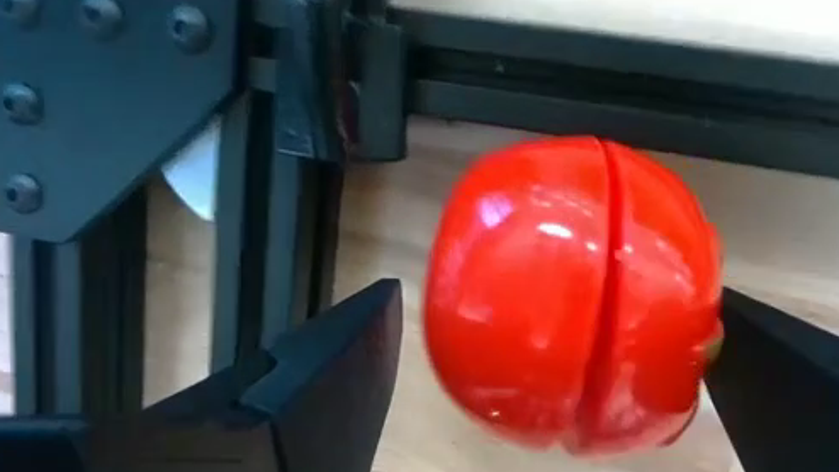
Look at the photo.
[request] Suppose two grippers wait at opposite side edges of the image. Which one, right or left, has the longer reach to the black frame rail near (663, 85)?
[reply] left
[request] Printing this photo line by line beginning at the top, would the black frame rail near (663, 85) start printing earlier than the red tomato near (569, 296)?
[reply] yes
